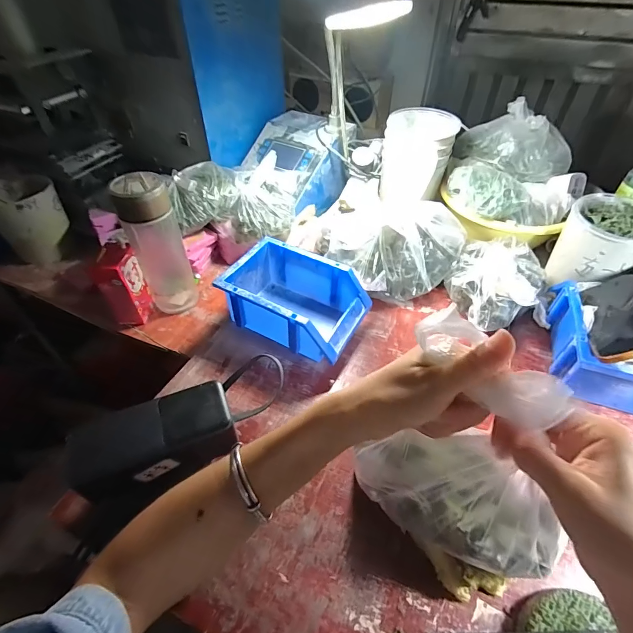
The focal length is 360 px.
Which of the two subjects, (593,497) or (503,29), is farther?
(503,29)

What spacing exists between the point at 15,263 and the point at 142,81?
394 mm

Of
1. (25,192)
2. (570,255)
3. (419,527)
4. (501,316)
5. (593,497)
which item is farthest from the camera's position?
(25,192)

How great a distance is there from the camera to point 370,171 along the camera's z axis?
2.252ft

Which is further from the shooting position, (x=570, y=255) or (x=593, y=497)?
(x=570, y=255)

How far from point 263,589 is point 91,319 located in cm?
55.3

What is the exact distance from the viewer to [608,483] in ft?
0.61

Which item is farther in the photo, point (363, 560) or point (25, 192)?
point (25, 192)

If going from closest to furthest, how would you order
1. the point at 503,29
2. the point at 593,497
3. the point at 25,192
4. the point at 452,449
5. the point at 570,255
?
1. the point at 593,497
2. the point at 452,449
3. the point at 570,255
4. the point at 25,192
5. the point at 503,29

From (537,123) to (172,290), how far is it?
683 millimetres

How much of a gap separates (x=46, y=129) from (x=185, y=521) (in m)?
0.65

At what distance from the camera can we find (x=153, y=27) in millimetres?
560

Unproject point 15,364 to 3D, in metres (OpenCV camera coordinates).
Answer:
(-0.812, 0.129, 0.970)

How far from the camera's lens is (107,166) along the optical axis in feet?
2.22

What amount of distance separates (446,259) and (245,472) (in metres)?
0.44

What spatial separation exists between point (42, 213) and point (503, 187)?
0.75 m

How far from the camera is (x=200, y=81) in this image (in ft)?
1.85

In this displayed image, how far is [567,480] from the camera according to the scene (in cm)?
19.2

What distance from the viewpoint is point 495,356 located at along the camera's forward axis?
0.21 m

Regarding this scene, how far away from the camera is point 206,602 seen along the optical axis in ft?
0.99

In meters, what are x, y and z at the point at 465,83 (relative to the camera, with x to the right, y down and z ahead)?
(0.462, -0.723, 1.120)

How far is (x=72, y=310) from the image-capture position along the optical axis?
24.83 inches

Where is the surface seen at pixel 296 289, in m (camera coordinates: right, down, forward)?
(-0.030, -0.041, 0.555)
